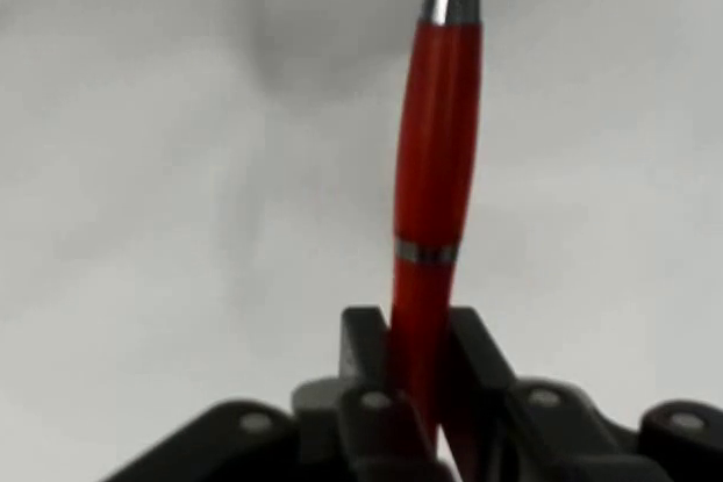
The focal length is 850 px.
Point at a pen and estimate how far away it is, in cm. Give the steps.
Location: (438, 128)
Endpoints: (396, 174), (472, 180)
Span in the image = sqrt((472 - 396)^2 + (180 - 174)^2) = 76 px
True span ≈ 1.3 cm
Depth = focal length * true span / span in the image = 850 * 1.3 / 76 = 14.5 cm
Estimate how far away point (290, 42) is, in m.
0.265
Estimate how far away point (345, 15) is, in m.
0.260
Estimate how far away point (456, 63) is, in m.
0.137
